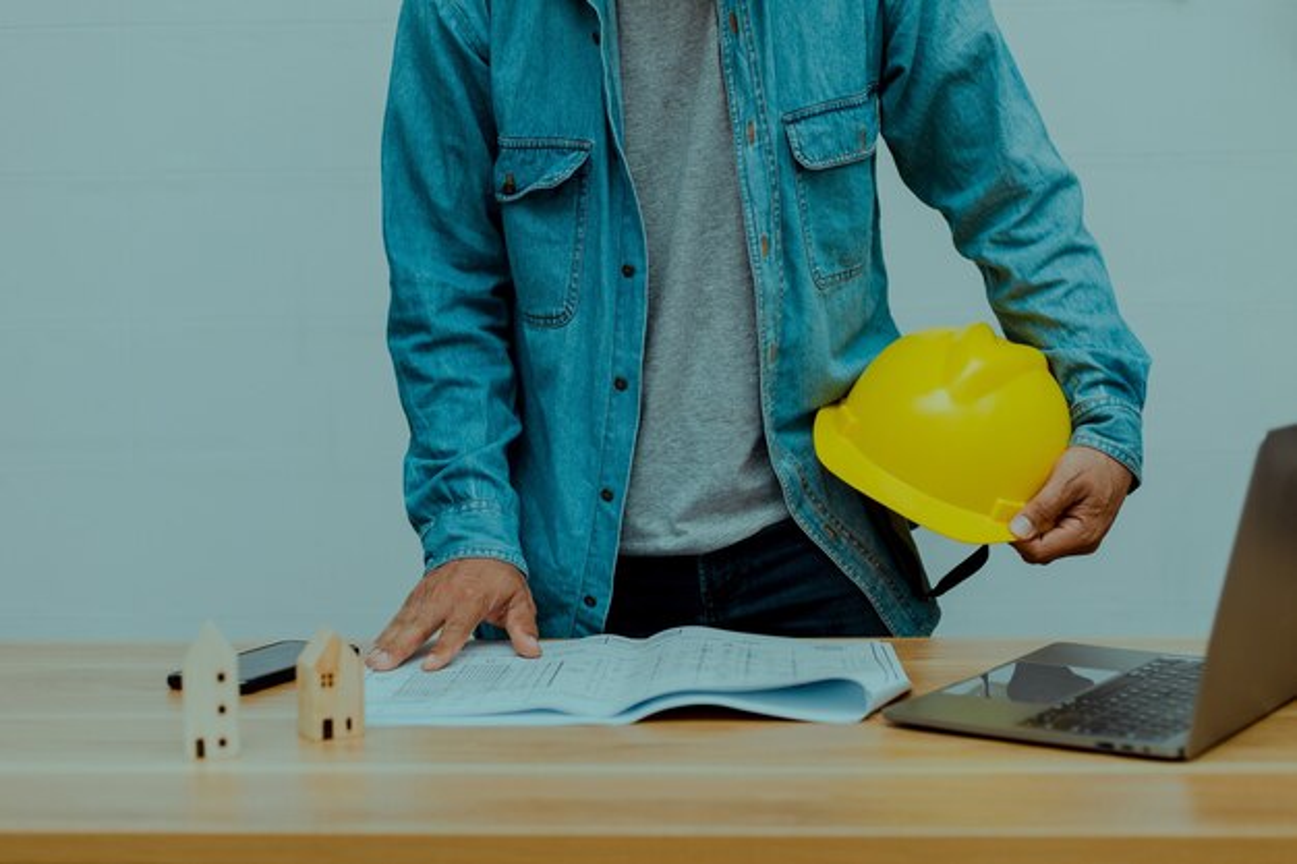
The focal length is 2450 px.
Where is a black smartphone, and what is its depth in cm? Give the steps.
Position in the image: (260, 666)
Edge pixels: (170, 686), (305, 645)
Span in pixels = √((305 − 170)² + (686 − 645)²) = 141 px
Physical span ≈ 13.7 cm
Depth = focal length × physical span ÷ span in pixels = 2450 × 13.7 ÷ 141 = 238.0 cm
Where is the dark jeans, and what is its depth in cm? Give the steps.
Position in the image: (742, 591)
Edge pixels: (614, 589), (862, 593)
Span in pixels = √((862 − 614)² + (593 − 589)²) = 248 px
Physical span ≈ 28.6 cm
Depth = focal length × physical span ÷ span in pixels = 2450 × 28.6 ÷ 248 = 282.5 cm
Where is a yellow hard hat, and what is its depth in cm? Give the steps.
Position in the image: (949, 432)
Edge pixels: (815, 442), (1070, 421)
Span in pixels = √((1070 − 815)² + (442 − 421)²) = 256 px
Physical span ≈ 27.0 cm
Depth = focal length × physical span ÷ span in pixels = 2450 × 27.0 ÷ 256 = 258.4 cm
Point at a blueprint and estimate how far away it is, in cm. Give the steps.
Position in the image: (639, 682)
Edge pixels: (365, 690), (900, 670)
Span in pixels = √((900 − 365)² + (690 − 670)²) = 535 px
Physical span ≈ 49.4 cm
Depth = focal length × physical span ÷ span in pixels = 2450 × 49.4 ÷ 535 = 226.2 cm
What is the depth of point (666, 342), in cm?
283.9
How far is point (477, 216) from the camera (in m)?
2.905
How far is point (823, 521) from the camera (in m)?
2.829
